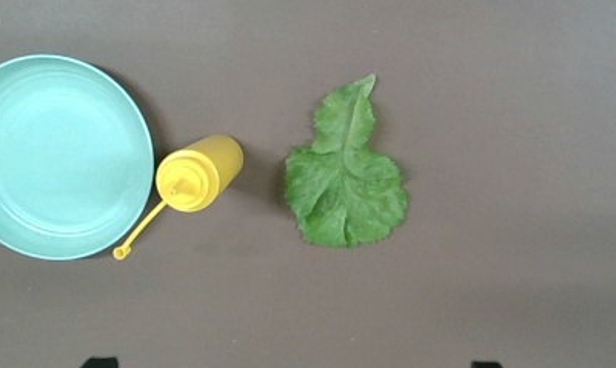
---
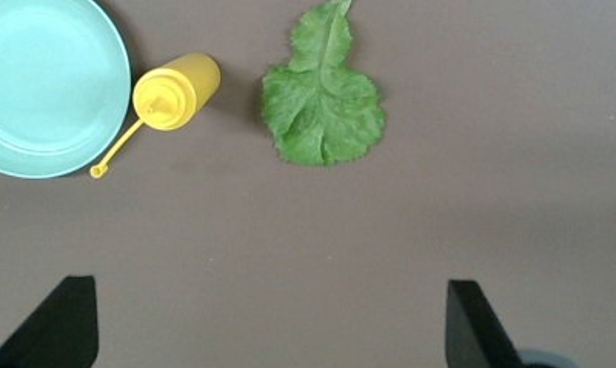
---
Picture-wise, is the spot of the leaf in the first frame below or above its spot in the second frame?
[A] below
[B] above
[A] below
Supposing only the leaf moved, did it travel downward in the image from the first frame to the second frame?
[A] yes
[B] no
[B] no
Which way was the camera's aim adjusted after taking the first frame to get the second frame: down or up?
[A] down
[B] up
[A] down
